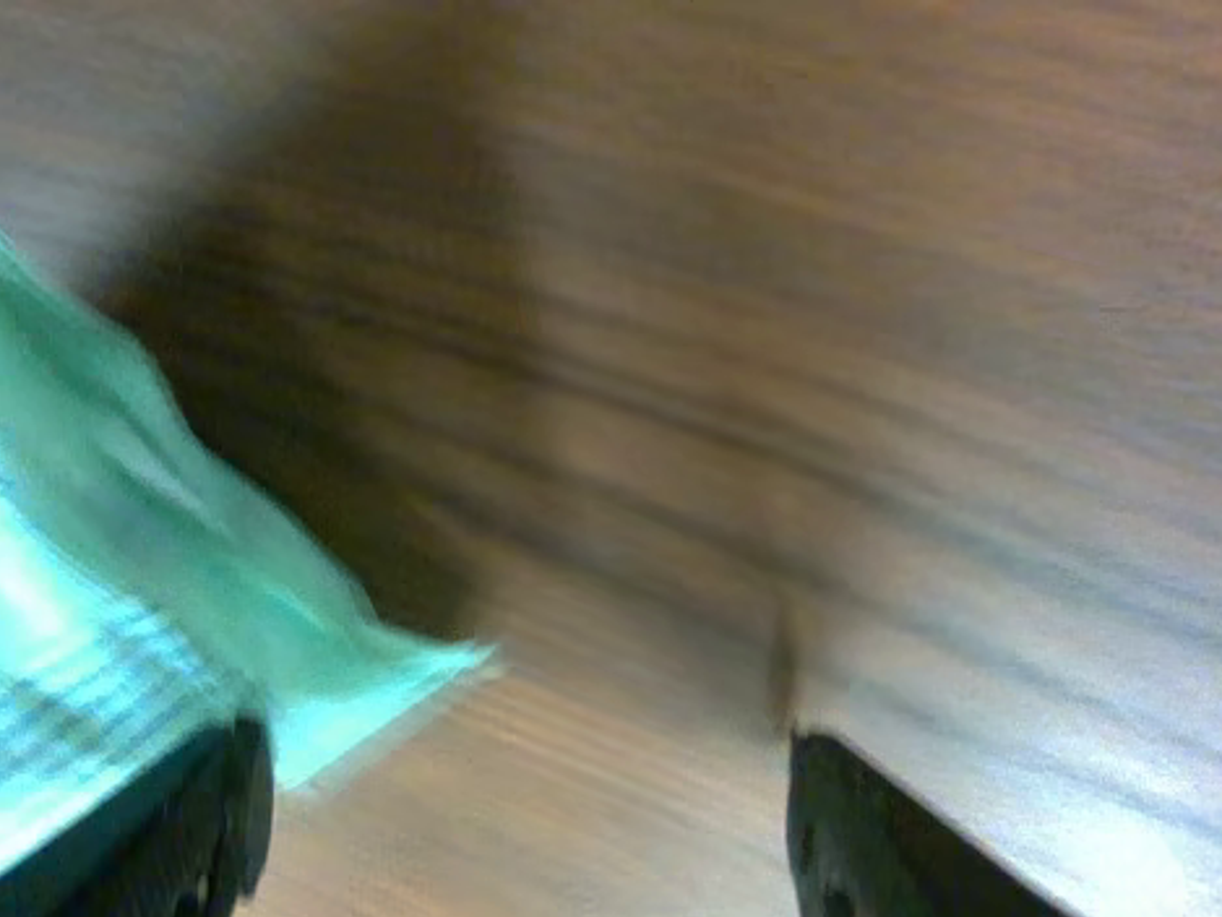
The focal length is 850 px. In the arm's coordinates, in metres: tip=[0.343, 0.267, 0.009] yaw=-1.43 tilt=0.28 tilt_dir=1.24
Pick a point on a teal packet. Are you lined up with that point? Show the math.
Teal packet: pixel (3, 595)
Going straight down, the gripper lands at: (539, 697)
Gap right in the image ~ -0.059 m
Gap up in the image ~ 0.018 m
Image right, in the arm's axes = (cos(yaw), sin(yaw)) = (cos(-1.43), sin(-1.43)) = (0.140, -0.990)
Image up, in the arm's axes = (-sin(yaw), cos(yaw)) = (0.990, 0.140)
Move = gap right * image right + gap up * image up = -0.059 * (0.140, -0.990) + 0.018 * (0.990, 0.140) = (0.010, 0.061) m
Target = tip + move = (0.343, 0.267) + (0.010, 0.061) = (0.353, 0.328) m
Distance to move = sqrt(0.010**2 + 0.061**2) = 0.062 m
Lined up (within 0.02 m)? 0.062 >= 0.02, so no
